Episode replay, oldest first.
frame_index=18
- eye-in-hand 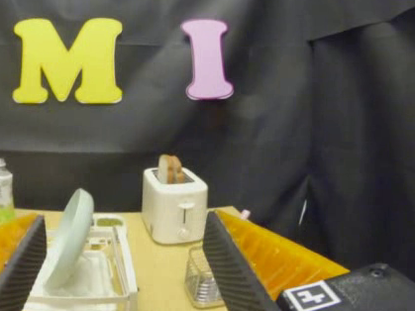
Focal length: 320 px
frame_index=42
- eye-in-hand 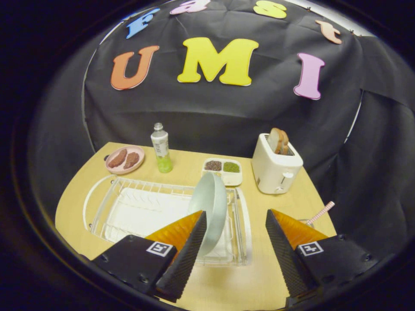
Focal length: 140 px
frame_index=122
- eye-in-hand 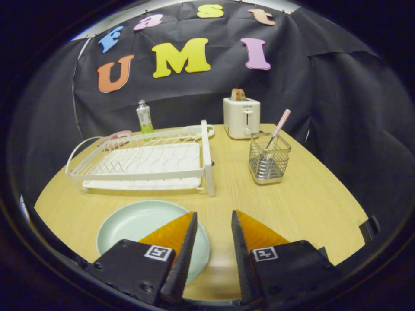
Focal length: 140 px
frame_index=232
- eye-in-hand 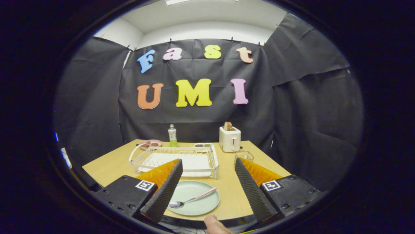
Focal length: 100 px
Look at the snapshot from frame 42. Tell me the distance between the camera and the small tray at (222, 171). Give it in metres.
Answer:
~0.546 meters.
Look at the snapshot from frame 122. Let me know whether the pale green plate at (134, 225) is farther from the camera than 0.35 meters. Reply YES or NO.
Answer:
NO.
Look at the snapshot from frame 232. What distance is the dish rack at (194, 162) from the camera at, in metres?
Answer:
~0.535 meters.
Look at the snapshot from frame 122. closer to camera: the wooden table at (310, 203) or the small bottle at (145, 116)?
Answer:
The wooden table.
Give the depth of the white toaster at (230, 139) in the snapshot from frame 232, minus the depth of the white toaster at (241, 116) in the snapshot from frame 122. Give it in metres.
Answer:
0.191 meters.
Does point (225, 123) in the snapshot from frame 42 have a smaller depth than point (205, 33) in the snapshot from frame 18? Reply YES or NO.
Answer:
YES.
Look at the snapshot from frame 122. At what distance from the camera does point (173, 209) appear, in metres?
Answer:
~0.224 meters.
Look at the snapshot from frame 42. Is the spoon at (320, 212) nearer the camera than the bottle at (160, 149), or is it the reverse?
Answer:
The spoon.
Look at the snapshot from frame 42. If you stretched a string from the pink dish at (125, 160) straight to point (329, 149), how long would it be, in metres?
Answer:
~1.147 meters.
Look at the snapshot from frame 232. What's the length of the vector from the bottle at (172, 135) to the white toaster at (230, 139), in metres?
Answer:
~0.404 meters.
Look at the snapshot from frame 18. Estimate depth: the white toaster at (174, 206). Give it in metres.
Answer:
~0.693 meters.
